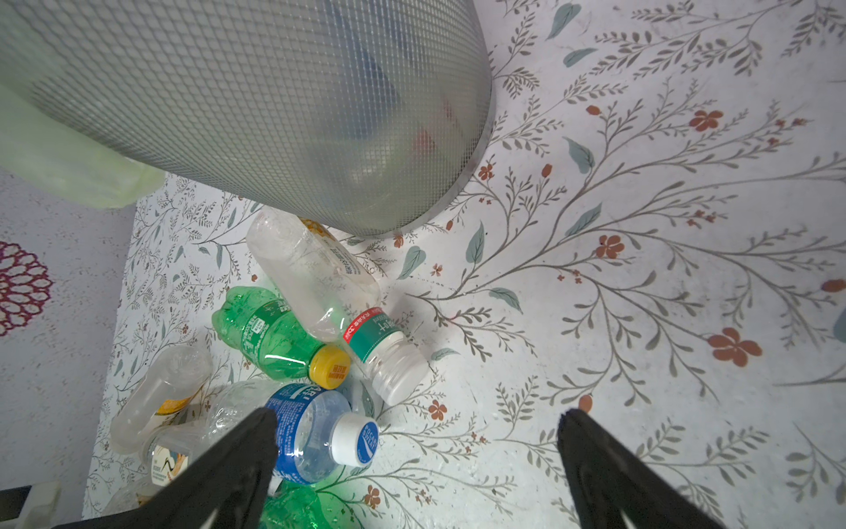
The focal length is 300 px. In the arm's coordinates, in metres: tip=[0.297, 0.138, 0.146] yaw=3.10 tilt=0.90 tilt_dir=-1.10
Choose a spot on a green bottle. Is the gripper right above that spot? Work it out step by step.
Green bottle: at (257, 325)
Where the gripper would land: (518, 385)
Gap right in the image ≈ -0.205 m
Gap up in the image ≈ 0.043 m
Image right, in the arm's axes = (cos(yaw), sin(yaw)) = (cos(3.10), sin(3.10)) = (-0.999, 0.042)
Image up, in the arm's axes = (-sin(yaw), cos(yaw)) = (-0.042, -0.999)
Move = gap right × image right + gap up × image up = -0.205 × (-0.999, 0.042) + 0.043 × (-0.042, -0.999) = (0.203, -0.052) m
New position = tip + move = (0.297, 0.138) + (0.203, -0.052) = (0.500, 0.086) m
Distance to move = √(0.203² + (-0.052)²) = 0.210 m
Lined up (within 0.02 m)? 0.210 ≥ 0.02, so no
